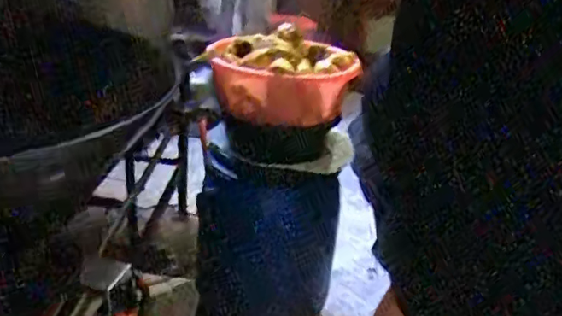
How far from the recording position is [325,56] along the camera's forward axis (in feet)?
4.659

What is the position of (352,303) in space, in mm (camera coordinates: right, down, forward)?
(236, 482, 1885)

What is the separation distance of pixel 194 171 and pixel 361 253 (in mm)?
729

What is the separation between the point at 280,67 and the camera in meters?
1.298

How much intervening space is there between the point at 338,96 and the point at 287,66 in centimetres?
18.3

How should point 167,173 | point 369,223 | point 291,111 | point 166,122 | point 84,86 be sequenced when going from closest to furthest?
point 84,86 → point 291,111 → point 166,122 → point 167,173 → point 369,223

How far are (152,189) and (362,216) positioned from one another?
3.074 ft

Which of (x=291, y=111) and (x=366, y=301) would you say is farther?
(x=366, y=301)

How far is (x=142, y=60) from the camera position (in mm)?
695

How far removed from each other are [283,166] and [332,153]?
0.451ft

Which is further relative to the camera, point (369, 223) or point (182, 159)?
point (369, 223)

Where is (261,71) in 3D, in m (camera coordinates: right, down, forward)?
(-0.043, -0.193, 1.267)

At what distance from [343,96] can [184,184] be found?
3.340 feet

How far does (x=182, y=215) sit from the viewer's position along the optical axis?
7.289 ft

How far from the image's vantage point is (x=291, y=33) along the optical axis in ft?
4.908

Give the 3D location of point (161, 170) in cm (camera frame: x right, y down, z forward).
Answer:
(-43.2, 4.5, 206.6)

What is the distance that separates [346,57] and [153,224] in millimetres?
1004

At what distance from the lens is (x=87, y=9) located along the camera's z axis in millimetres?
493

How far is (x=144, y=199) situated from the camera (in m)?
2.063

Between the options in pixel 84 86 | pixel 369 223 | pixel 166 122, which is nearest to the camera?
pixel 84 86

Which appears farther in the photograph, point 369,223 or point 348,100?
point 369,223

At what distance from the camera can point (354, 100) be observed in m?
1.406

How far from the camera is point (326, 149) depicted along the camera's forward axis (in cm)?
149.9
